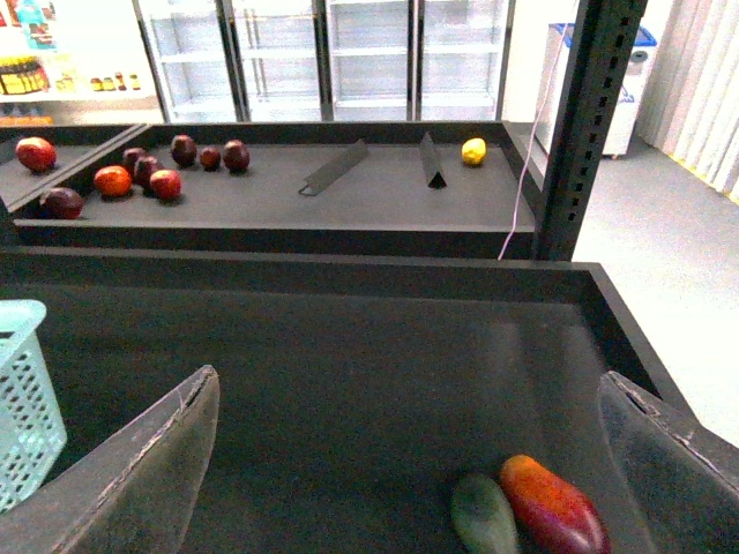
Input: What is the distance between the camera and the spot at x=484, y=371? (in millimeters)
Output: The camera is 663 mm from the spot at x=484, y=371.
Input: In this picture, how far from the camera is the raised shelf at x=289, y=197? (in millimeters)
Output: It's roughly 1167 mm from the lens.
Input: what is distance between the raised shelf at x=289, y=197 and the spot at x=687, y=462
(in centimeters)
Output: Roughly 114.9 cm in a straight line.
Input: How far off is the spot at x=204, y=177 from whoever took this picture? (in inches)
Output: Close to 51.1 in.
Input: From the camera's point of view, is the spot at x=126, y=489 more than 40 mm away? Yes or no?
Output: Yes
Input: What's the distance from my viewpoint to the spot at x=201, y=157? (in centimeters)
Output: 133.2 cm from the camera.
